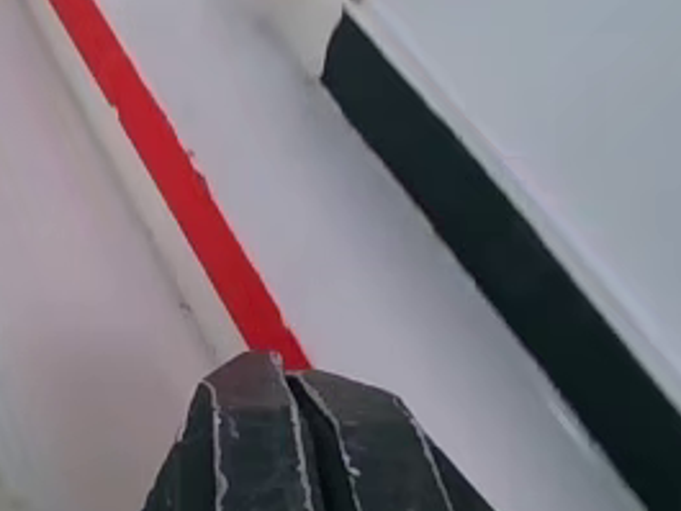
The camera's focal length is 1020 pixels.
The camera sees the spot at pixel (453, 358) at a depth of 14.7cm.
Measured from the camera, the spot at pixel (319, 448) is 7.5cm away.
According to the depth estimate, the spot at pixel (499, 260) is 15.2cm from the camera.
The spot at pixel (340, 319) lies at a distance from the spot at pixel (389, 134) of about 3.4cm.
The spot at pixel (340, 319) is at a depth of 14.7cm.
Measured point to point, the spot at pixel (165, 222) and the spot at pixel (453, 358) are 4.5cm apart.
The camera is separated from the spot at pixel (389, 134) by 16.5cm.
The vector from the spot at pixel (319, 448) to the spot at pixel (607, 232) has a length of 8.3cm.
